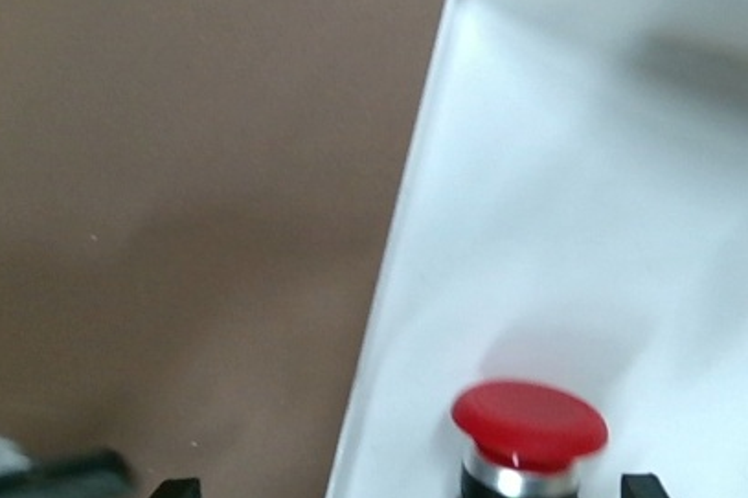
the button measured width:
3.8cm
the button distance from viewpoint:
16.8cm
